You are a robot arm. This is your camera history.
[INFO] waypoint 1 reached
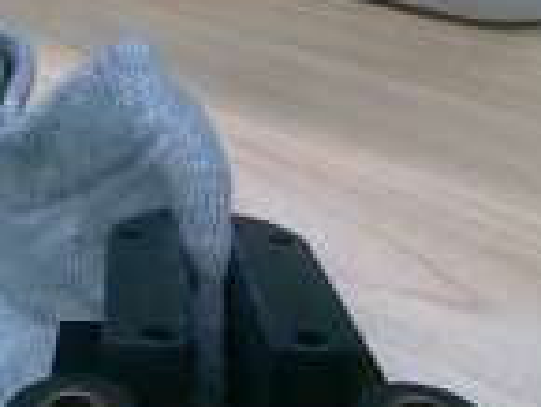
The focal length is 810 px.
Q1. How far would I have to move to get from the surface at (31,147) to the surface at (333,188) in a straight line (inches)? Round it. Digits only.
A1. 3

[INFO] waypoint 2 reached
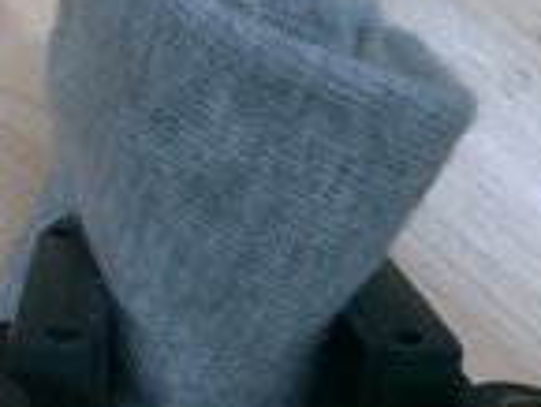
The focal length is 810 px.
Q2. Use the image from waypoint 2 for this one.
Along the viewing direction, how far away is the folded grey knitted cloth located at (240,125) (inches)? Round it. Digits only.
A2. 3

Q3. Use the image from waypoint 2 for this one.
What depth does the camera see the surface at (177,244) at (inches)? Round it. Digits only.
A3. 3

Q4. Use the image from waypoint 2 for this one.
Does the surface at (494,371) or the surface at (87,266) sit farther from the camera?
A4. surface at (494,371)

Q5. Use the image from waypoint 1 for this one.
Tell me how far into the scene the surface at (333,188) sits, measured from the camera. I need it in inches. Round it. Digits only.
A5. 7

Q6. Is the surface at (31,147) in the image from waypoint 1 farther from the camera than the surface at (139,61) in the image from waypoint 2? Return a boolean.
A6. true

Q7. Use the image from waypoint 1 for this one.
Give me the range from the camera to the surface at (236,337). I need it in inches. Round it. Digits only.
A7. 3

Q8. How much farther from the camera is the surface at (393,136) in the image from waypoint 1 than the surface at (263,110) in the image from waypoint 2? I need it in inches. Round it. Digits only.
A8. 4

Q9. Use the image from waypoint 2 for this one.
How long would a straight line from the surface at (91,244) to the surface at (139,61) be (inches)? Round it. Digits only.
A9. 1

